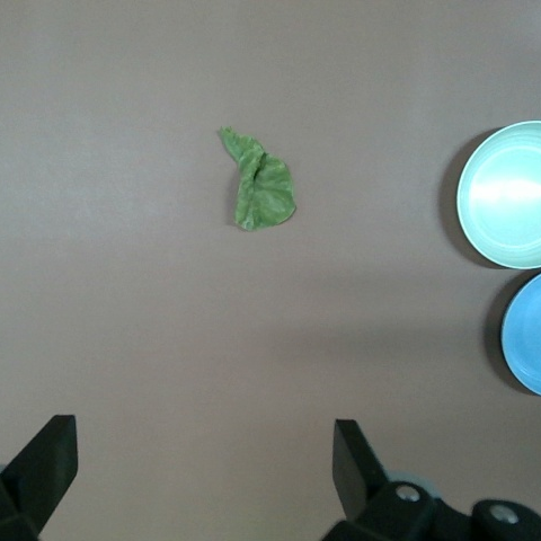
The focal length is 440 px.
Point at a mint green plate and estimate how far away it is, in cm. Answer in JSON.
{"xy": [524, 188], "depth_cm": 60.1}
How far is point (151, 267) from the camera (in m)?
0.622
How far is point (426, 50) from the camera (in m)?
0.591
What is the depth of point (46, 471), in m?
0.127
